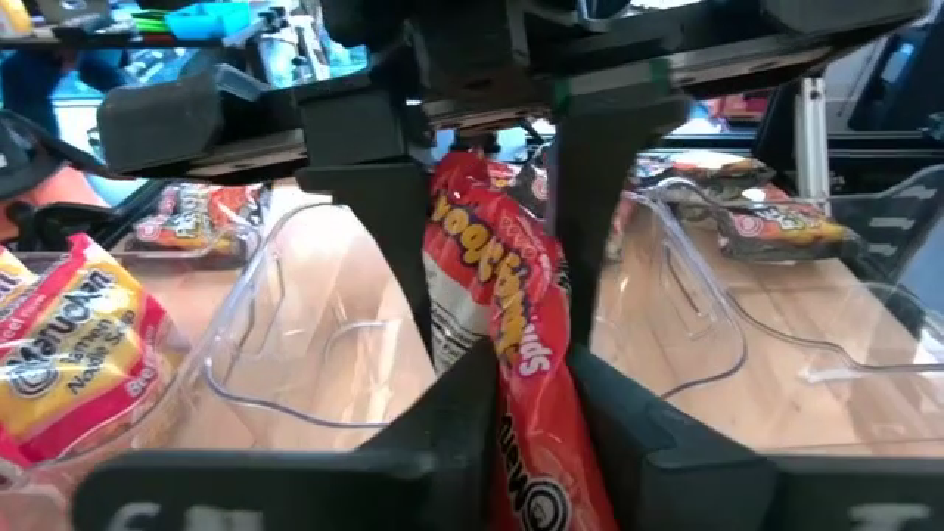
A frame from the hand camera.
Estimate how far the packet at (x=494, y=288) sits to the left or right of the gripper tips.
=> 0.6cm left
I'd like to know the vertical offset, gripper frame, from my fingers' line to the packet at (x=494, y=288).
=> 1.5cm up
